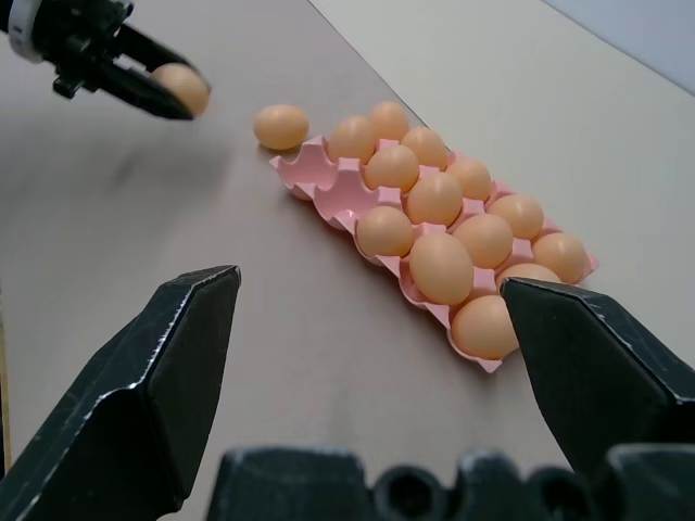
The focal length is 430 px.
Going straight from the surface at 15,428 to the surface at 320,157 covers 268 mm.
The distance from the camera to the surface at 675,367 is 60 mm.
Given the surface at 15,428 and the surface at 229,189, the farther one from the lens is the surface at 229,189.
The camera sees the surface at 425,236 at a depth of 285 mm.
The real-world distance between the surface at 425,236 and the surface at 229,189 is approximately 167 mm.
